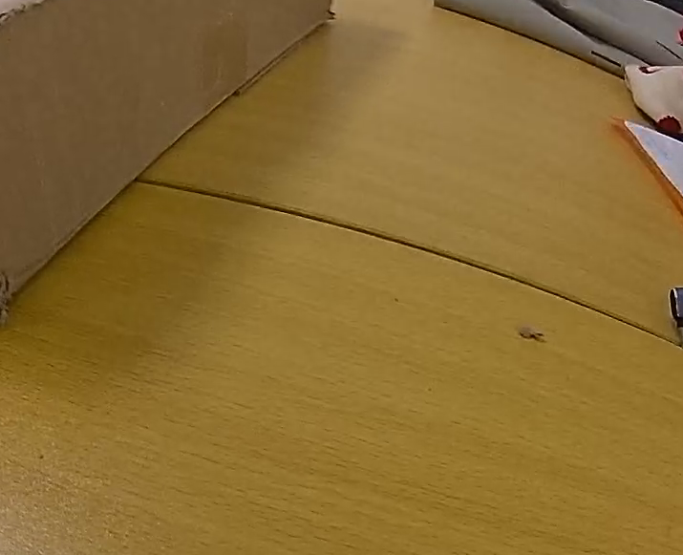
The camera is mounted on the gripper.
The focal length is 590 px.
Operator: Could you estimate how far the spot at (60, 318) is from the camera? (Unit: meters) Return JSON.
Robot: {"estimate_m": 0.156}
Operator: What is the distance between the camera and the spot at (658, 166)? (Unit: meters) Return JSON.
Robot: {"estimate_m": 0.296}
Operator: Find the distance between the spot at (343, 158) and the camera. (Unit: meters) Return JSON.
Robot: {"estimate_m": 0.242}
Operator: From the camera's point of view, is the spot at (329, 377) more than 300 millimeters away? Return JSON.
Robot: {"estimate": false}
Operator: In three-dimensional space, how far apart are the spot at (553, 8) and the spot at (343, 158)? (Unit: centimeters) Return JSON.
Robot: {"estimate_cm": 36.9}
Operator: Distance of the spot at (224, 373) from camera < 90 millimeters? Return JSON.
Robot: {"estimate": false}
